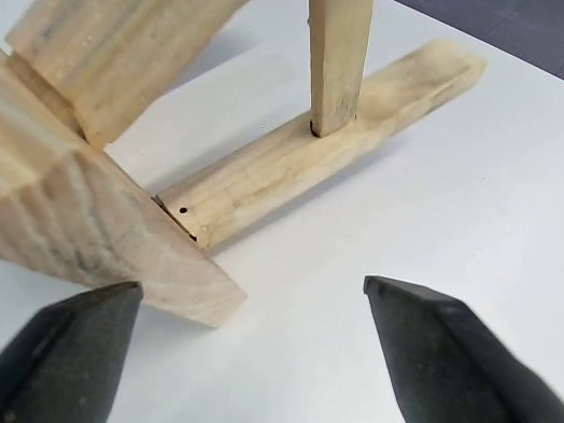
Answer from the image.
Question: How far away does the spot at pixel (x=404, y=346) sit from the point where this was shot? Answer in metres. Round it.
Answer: approx. 0.08 m

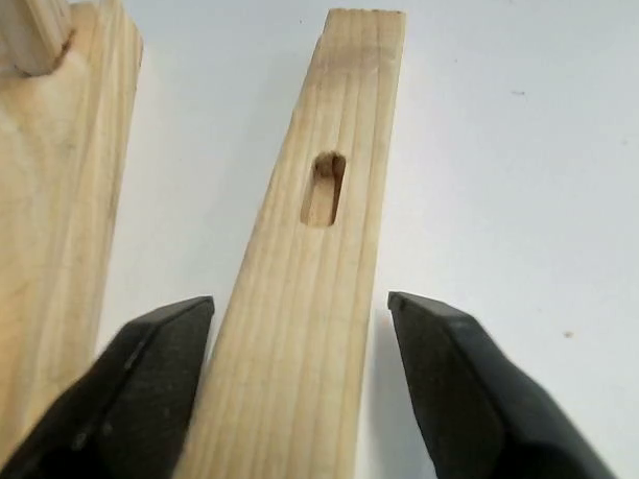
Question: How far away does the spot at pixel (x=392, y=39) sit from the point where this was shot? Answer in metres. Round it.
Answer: approx. 0.14 m

